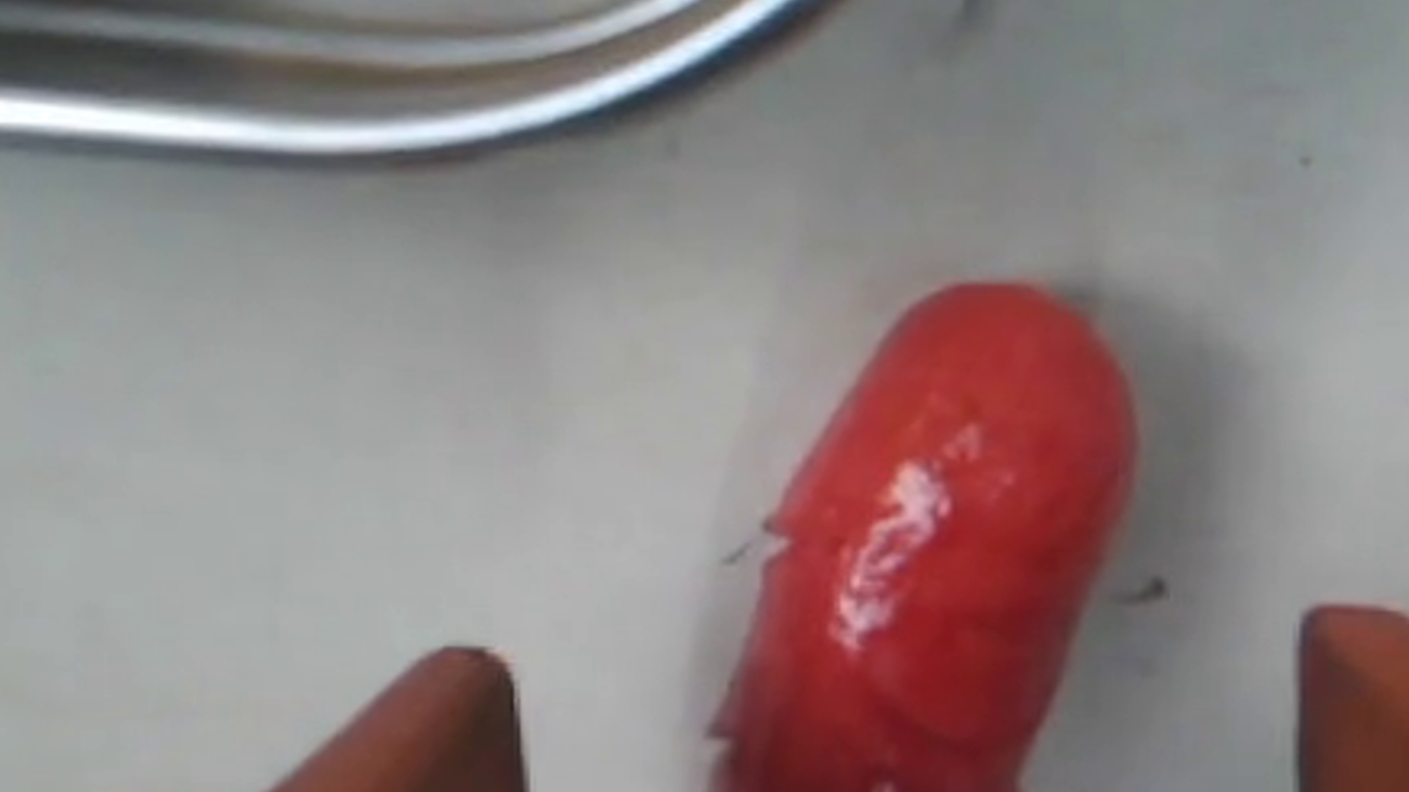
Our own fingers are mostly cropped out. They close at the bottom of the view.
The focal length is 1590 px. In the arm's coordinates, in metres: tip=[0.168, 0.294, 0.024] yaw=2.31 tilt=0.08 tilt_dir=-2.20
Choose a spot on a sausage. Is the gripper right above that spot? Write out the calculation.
Sausage: pixel (912, 709)
Where the gripper would land: (923, 720)
Offset right in the image ≈ -0.001 m
Offset up in the image ≈ 0.001 m
Image right, in the arm's axes = (cos(yaw), sin(yaw)) = (cos(2.31), sin(2.31)) = (-0.674, 0.739)
Image up, in the arm's axes = (-sin(yaw), cos(yaw)) = (-0.739, -0.674)
Move = offset right × image right + offset up × image up = -0.001 × (-0.674, 0.739) + 0.001 × (-0.739, -0.674) = (0.000, -0.001) m
New position = tip + move = (0.168, 0.294) + (0.000, -0.001) = (0.168, 0.293) m
Length of the move = √(0.000² + (-0.001)²) = 0.001 m
Lined up (within 0.02 m)? 0.001 < 0.02, so yes
